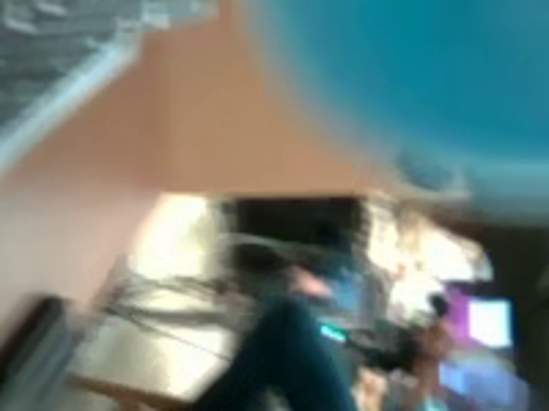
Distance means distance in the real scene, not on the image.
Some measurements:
Q1. How long would a straight line from point (23, 179) to point (39, 245) be? No need to be exact. Answer in a sentence.
A1. Going straight from point (23, 179) to point (39, 245) covers 6 centimetres.

Q2. How far from point (223, 80) is point (234, 168)? No need to be exact. Answer in a sentence.
A2. The distance from point (234, 168) to point (223, 80) is 10 centimetres.

Q3. More than 40 centimetres between the camera and point (234, 168)?
A3. Yep

Q4. Point (39, 245) nearer to the lens than point (223, 80)?
A4. Yep

Q5. What's the distance between point (102, 64) and point (39, 302)? No need to be exact. Answer in a sentence.
A5. The distance separating point (102, 64) and point (39, 302) is roughly 19 centimetres.

Q6. Estimate how far from the lens point (218, 152) is. No need to be exact. Answer in a sentence.
A6. The camera sees point (218, 152) at a depth of 99 centimetres.

Q7. Can you tell how far point (102, 64) is from the camera? No need to be exact. Answer in a sentence.
A7. The camera is separated from point (102, 64) by 65 centimetres.

